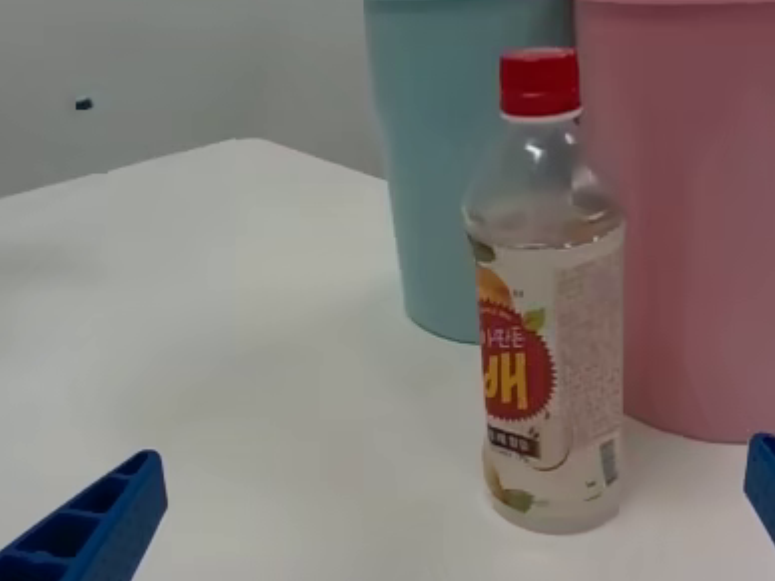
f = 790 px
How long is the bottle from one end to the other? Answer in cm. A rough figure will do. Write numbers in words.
Twenty-one centimetres.

